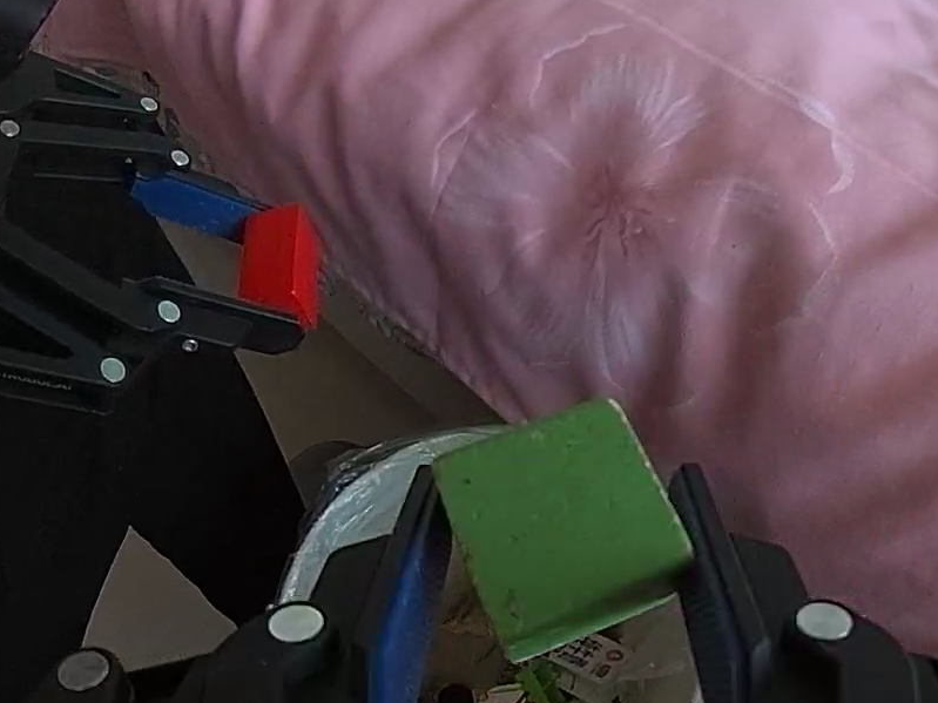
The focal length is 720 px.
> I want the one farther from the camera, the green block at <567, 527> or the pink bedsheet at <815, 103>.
pink bedsheet
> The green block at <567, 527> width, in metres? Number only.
0.029
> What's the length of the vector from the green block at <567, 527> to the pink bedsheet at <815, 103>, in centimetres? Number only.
19.4
